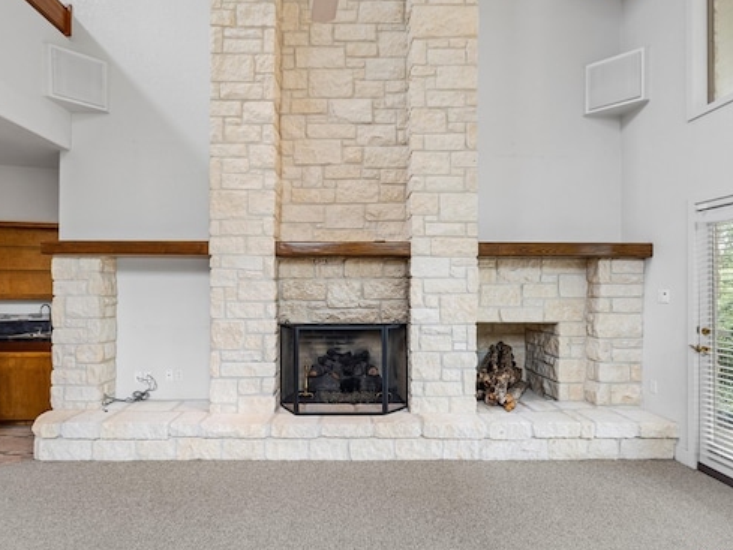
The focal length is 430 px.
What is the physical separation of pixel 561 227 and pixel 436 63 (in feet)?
5.46

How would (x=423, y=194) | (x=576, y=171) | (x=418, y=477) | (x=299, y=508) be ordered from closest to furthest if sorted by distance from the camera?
(x=299, y=508), (x=418, y=477), (x=423, y=194), (x=576, y=171)

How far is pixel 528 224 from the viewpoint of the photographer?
3696 mm

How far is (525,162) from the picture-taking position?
3688 mm

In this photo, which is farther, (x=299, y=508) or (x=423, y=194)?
(x=423, y=194)

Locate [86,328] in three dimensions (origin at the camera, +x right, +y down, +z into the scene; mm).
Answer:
(-2077, 400, 3087)

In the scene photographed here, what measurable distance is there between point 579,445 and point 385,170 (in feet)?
7.98

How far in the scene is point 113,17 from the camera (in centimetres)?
342

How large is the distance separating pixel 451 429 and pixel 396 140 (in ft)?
7.35

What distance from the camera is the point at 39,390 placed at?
11.3 ft

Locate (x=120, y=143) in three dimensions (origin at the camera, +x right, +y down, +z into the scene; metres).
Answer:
(-2.00, -1.07, 3.42)

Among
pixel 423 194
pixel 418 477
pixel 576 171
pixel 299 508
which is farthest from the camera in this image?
pixel 576 171

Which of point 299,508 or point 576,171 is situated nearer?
point 299,508

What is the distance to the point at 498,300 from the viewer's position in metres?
3.42

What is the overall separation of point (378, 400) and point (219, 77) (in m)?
2.65

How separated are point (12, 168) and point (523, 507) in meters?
4.99

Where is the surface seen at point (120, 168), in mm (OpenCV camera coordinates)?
(-2008, -866, 3428)

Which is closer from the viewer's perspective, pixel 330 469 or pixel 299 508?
pixel 299 508

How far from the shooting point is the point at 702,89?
9.80 feet

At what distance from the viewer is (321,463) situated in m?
2.84

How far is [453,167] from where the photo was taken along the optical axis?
3.18 meters

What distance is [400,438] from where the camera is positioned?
9.62 ft

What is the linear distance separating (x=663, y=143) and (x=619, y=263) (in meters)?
0.89
